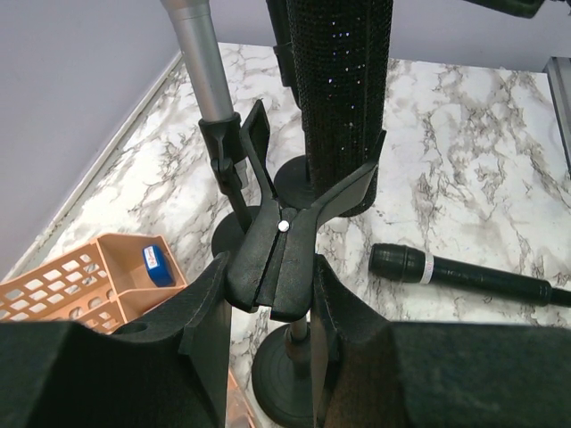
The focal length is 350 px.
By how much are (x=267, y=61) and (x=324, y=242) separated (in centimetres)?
43.9

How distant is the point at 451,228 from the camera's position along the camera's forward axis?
47.3 cm

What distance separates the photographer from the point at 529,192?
50.0cm

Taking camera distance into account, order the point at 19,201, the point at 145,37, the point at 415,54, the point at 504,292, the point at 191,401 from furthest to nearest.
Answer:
the point at 415,54
the point at 145,37
the point at 19,201
the point at 504,292
the point at 191,401

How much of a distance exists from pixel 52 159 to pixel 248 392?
435mm

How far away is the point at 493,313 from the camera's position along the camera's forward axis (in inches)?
16.01

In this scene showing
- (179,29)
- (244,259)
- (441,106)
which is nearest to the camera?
(244,259)

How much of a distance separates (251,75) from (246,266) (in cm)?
65.0

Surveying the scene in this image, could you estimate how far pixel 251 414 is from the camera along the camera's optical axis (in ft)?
0.976

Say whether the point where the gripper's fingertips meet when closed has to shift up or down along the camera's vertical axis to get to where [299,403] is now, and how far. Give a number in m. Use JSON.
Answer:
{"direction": "down", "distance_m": 0.169}

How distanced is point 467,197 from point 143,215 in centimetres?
47.3

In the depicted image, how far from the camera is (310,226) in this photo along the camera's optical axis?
12.9cm

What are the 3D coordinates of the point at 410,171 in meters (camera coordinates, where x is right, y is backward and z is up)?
(0.187, -0.533, 0.071)

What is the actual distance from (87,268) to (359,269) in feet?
1.098

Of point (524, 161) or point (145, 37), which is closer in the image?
point (524, 161)

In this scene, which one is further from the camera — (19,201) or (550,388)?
(19,201)

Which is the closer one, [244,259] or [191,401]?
[191,401]

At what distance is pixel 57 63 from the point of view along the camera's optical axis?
48.9 centimetres

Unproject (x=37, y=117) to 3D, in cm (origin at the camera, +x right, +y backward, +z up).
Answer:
(-34.6, -47.5, 13.9)

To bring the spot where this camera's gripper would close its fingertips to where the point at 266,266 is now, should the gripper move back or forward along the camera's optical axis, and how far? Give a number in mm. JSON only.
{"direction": "back", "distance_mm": 29}

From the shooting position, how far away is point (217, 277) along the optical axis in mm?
114

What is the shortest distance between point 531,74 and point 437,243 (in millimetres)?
438

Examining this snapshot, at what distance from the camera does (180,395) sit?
7.3 centimetres

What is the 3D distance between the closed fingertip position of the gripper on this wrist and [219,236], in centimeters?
33.2

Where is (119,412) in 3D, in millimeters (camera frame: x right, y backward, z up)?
(-26, -53, -30)

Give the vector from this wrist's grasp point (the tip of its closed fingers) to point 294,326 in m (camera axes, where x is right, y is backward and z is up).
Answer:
(0.011, -0.091, -0.056)

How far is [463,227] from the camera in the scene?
0.473m
